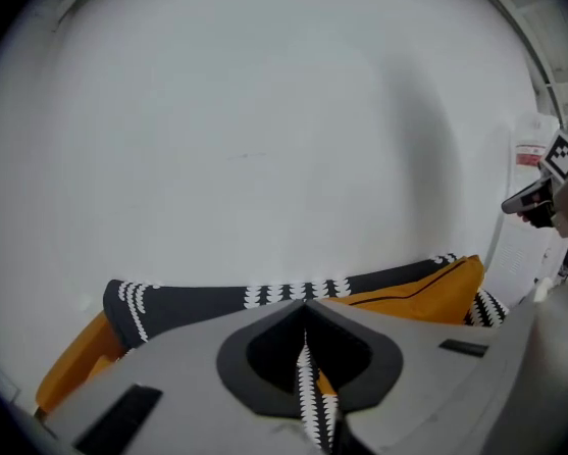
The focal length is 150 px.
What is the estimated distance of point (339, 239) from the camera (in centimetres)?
38.2

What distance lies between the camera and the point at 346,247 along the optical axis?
389 mm

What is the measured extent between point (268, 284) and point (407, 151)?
0.522m

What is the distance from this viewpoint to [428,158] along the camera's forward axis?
0.294 m

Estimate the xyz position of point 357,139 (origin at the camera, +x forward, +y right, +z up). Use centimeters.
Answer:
(29.6, 16.5, 20.2)

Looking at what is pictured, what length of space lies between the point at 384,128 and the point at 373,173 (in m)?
0.118

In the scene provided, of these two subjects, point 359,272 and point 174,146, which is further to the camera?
point 359,272

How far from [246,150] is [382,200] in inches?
13.86

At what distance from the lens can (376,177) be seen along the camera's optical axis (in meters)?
0.324

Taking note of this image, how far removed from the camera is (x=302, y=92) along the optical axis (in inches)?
10.42

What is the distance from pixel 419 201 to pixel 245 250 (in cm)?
50.3

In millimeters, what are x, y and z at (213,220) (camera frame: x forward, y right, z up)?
(370, -177, 16)

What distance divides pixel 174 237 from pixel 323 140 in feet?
1.511

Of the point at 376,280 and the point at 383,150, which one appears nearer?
the point at 383,150

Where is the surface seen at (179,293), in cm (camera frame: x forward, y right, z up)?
(43.4, -34.2, -21.5)

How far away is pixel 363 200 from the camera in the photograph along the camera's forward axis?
34.5 centimetres

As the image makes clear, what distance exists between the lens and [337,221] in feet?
1.200

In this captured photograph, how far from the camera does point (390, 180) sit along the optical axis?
324 mm

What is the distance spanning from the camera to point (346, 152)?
30.8 centimetres

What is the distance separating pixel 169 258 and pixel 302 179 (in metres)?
0.449

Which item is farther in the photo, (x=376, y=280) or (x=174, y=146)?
(x=376, y=280)
